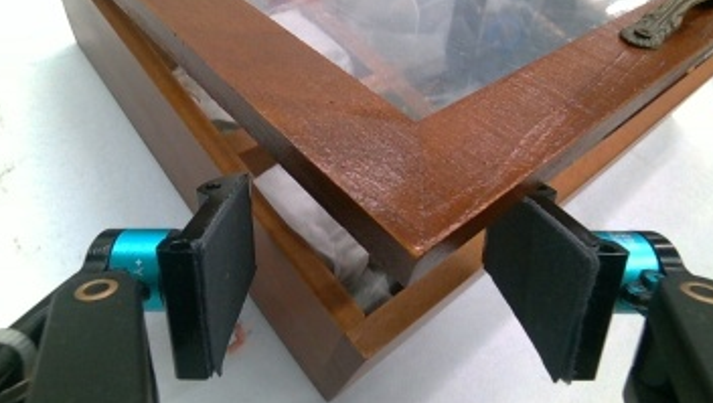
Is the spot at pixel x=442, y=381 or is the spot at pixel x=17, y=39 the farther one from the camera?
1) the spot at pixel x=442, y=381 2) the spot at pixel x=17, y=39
2)

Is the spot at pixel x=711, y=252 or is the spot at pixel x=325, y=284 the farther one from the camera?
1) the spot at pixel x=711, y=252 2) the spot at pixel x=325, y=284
1)

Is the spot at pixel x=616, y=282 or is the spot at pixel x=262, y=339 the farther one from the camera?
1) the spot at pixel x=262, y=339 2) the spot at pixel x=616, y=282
1)

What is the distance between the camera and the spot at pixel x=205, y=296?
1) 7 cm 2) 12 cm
1)

